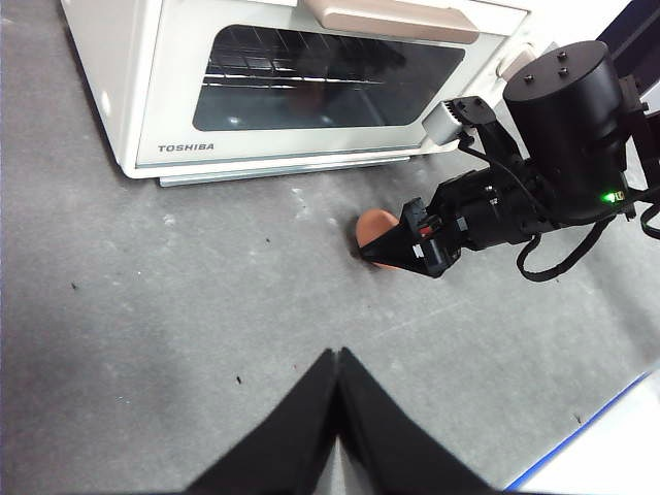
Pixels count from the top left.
<question>How far should I advance the hand so its fingertips are level with the egg at (375, 226)? In centimeters, please. Return JSON.</question>
<answer>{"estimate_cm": 29.9}</answer>
<question>lateral offset of the egg at (375, 226) from the gripper fingers? In centimeters, please. Return JSON. Count right as positive.</question>
<answer>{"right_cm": 3.3}</answer>
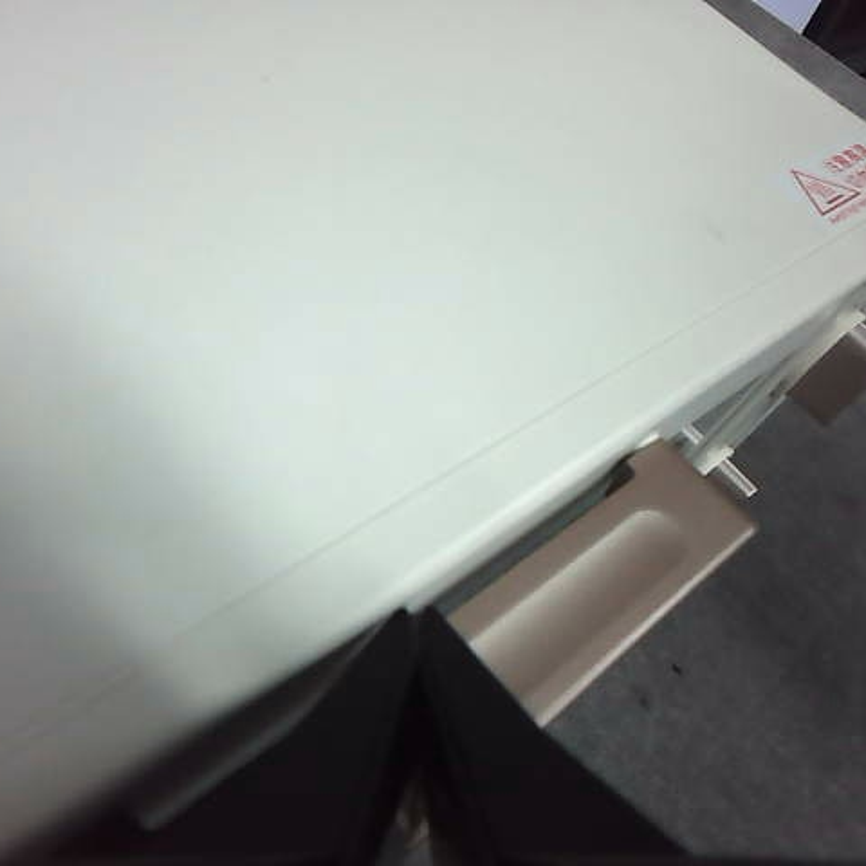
<question>How far should I advance the hand so its fingertips are level with the handle? In centimeters, please. Return JSON.</question>
<answer>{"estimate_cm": 2.1}</answer>
<question>lateral offset of the handle from the gripper fingers? In centimeters, please. Return JSON. Use signs: + is right.</question>
<answer>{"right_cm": 3.5}</answer>
